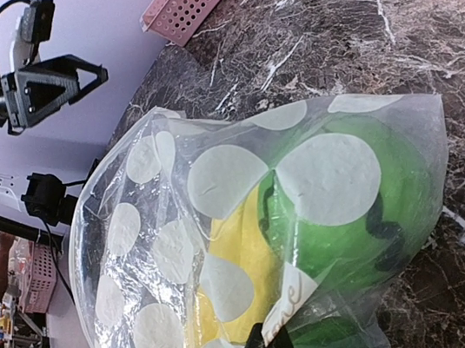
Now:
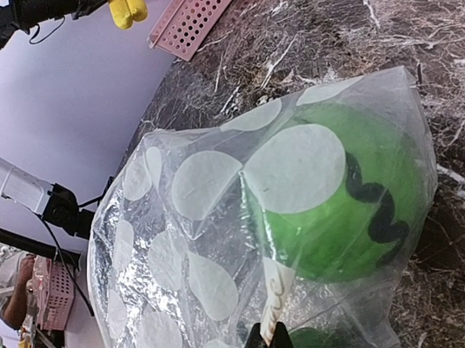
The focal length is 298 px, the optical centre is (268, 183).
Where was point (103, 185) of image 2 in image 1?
[88, 167]
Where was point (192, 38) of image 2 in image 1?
[188, 23]
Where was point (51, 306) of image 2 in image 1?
[33, 290]
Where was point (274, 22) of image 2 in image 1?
[277, 17]
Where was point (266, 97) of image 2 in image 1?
[266, 102]
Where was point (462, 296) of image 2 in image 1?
[455, 338]
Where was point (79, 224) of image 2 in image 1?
[62, 207]
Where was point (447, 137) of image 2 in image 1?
[457, 179]
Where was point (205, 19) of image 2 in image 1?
[203, 4]
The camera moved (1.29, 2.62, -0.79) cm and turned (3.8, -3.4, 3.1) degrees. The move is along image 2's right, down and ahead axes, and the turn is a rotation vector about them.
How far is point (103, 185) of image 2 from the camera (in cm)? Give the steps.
Same point in image 1: (88, 167)
Lens distortion: too large to triangulate
Depth ≈ 74.4 cm
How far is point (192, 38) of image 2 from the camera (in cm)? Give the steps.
Same point in image 1: (188, 23)
Lens distortion: too large to triangulate
Depth ≈ 51.7 cm
